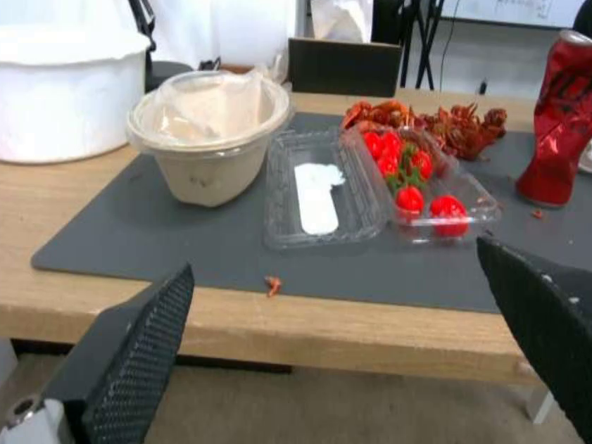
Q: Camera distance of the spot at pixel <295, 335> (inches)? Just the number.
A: 8.8
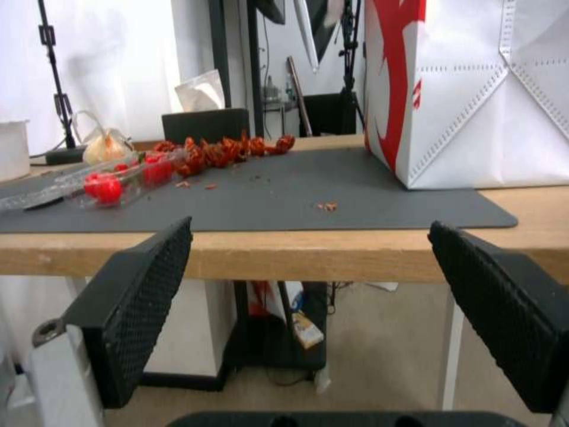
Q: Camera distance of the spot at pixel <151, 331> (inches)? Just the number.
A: 3.4
